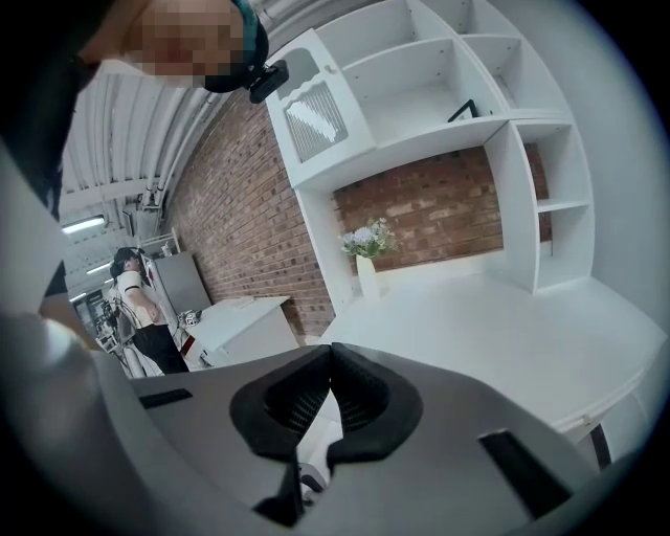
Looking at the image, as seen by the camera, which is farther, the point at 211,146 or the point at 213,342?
the point at 211,146

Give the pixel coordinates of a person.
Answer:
(141, 308)

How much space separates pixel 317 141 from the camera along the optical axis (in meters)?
0.419

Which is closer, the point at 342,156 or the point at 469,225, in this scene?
the point at 342,156

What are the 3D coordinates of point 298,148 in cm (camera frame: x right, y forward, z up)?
(-11.0, 45.0, 37.5)

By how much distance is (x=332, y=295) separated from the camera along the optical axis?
59.0 cm

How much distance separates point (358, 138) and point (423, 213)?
0.440 m

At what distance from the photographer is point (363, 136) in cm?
35.5

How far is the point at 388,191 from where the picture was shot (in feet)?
2.158

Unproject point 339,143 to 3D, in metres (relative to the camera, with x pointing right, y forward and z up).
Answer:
(0.021, 0.389, 0.336)

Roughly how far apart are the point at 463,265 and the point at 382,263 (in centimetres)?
36.9

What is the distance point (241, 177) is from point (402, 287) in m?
1.288

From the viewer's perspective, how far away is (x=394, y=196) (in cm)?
65.6

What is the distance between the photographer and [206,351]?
3.516 feet

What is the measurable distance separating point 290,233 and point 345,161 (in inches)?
25.33

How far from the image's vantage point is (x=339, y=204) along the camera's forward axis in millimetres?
775

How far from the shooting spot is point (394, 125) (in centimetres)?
49.7

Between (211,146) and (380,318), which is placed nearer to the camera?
(380,318)
